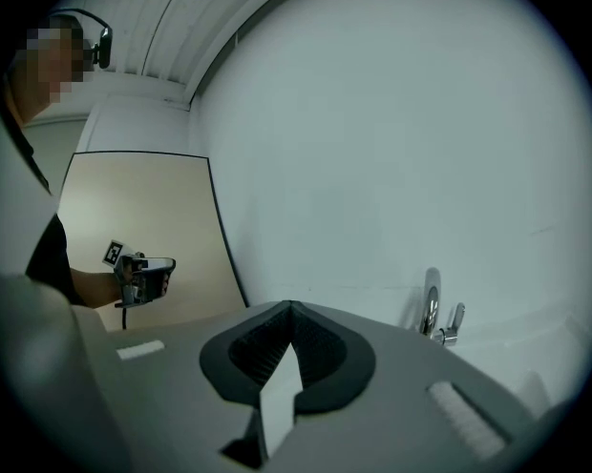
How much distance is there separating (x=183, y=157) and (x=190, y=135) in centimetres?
55.3

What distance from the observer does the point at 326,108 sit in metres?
0.341

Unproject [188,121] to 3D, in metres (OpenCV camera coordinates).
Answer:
(-1.097, -1.165, 1.011)

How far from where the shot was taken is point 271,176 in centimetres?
51.5

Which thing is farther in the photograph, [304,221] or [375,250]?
[304,221]

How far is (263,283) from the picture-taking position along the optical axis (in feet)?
2.119

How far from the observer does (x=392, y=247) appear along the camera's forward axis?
1.008 ft

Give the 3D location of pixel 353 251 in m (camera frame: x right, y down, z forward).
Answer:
(0.155, 0.040, 0.371)

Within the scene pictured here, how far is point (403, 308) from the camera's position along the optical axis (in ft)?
0.987

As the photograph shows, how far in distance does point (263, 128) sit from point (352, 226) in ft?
1.755

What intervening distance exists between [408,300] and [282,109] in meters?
0.740

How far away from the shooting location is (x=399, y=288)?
305 millimetres

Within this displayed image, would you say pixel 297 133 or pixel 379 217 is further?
pixel 297 133

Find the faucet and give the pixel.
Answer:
(433,309)

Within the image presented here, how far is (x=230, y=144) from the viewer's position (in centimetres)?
67.0

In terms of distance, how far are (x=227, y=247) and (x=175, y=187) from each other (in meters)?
0.472

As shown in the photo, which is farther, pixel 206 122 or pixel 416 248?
pixel 206 122

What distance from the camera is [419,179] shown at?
9.74 inches
